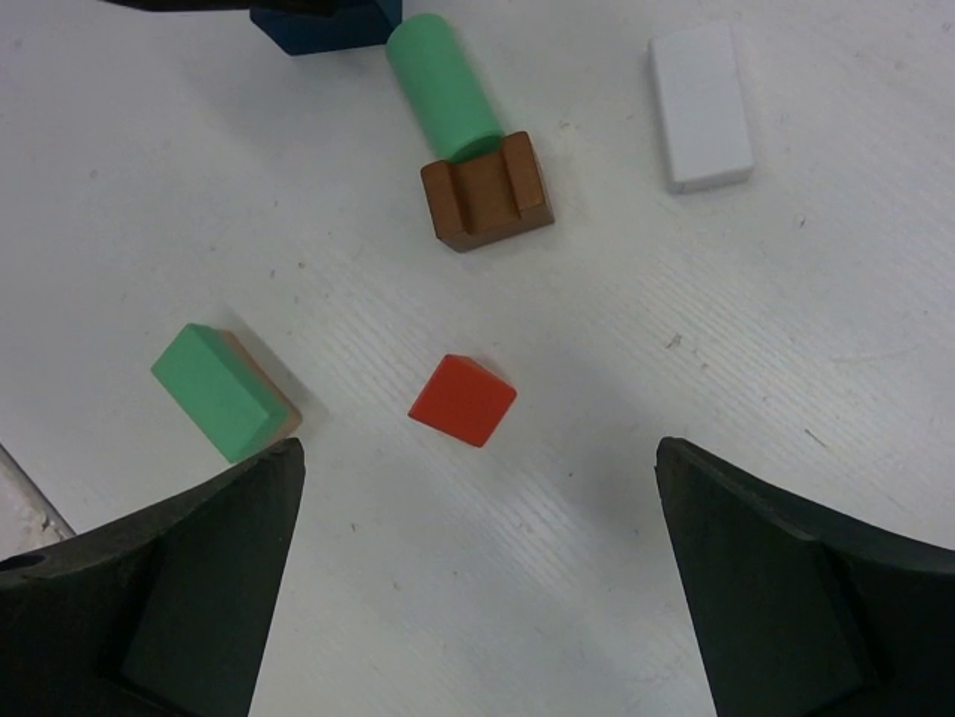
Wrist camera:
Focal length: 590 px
Operator: Does moving the green block located at <214, 384> to the image centre require decreasing its x-coordinate?
Robot: no
Operator: Suppose the image were accidentally flipped horizontally. Would the green cylinder located at <439, 82> then show up to the right or left of the green block located at <214, 384>?
Robot: left
